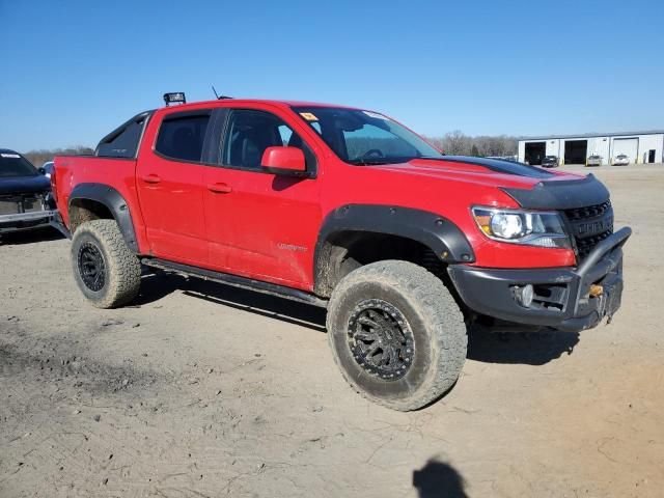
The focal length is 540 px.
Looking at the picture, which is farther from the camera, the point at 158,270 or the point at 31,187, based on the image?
the point at 31,187

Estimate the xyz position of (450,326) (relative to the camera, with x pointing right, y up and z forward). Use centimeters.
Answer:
(70, -45, 315)

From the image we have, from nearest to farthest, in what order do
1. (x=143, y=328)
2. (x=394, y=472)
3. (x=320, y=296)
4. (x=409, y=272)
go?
1. (x=394, y=472)
2. (x=409, y=272)
3. (x=320, y=296)
4. (x=143, y=328)

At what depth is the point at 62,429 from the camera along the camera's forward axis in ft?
10.5

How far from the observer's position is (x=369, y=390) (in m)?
3.46

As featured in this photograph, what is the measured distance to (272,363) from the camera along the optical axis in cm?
420

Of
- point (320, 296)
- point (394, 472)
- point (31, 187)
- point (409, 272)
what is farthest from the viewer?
point (31, 187)

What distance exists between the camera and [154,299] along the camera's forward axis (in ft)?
20.0

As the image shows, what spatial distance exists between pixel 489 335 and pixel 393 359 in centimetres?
169

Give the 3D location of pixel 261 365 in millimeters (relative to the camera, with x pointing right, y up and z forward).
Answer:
(-543, -905, 4160)

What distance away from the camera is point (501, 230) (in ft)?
9.90

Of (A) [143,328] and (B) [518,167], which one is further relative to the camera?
(A) [143,328]

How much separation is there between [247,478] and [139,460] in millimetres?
621

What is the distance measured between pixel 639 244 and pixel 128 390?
7.83m

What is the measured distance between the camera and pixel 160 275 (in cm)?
726

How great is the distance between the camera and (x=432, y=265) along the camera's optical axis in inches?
154

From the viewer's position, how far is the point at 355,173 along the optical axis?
11.6ft

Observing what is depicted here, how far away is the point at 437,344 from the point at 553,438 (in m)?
0.82

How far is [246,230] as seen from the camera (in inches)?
162

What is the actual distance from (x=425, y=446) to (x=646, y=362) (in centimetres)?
207

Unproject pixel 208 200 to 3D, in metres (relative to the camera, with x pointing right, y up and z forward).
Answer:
(-1.00, 0.39, 4.35)

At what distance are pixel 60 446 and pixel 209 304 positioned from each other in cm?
287

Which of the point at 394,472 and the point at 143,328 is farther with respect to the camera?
the point at 143,328
